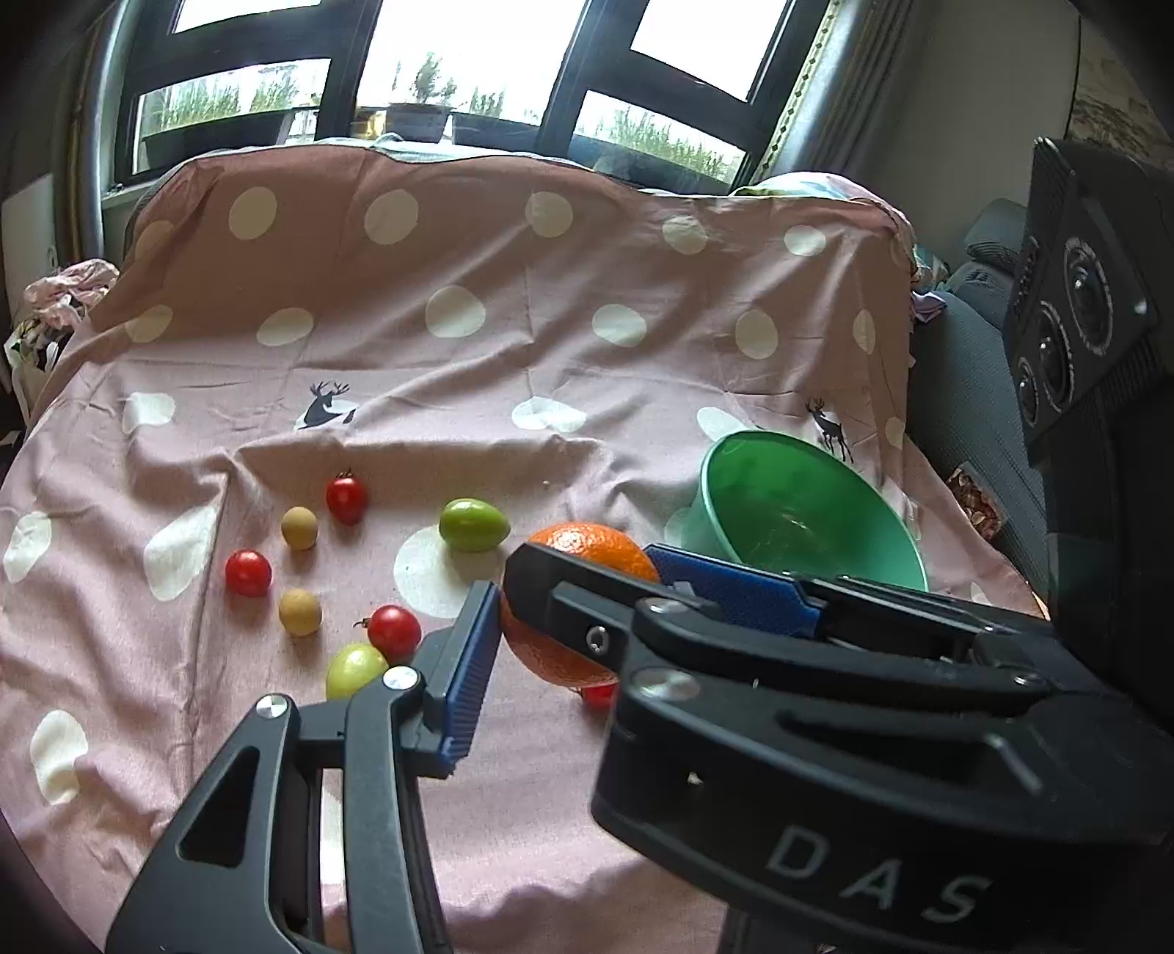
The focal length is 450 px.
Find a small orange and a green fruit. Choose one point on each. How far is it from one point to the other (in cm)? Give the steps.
Small orange: at (588, 541), depth ≈ 11.7 cm
Green fruit: at (470, 525), depth ≈ 26.8 cm
Difference in the image plane ≈ 7.3 cm
Depth difference = 26.8 − 11.7 = 15.1 cm
Total distance = √(difference in the image plane² + depth difference²) = √(7.3² + 15.1²) = 16.8 cm
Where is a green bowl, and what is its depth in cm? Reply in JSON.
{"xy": [776, 505], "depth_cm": 37.9}
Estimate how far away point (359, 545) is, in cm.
26.1
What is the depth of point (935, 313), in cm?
65.6
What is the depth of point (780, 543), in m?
0.363
